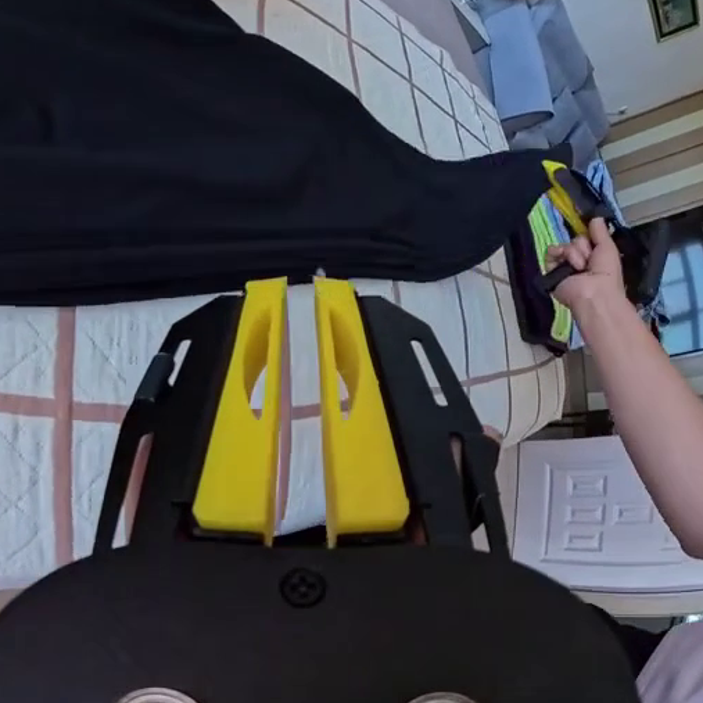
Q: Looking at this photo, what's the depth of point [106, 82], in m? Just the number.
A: 0.204
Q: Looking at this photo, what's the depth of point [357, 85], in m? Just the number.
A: 0.497
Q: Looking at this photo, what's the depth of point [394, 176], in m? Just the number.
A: 0.459
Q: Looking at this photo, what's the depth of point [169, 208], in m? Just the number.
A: 0.247
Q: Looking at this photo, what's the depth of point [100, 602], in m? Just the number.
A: 0.043
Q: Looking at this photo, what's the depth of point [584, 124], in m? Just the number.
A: 2.531
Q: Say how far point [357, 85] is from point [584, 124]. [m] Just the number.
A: 3.126
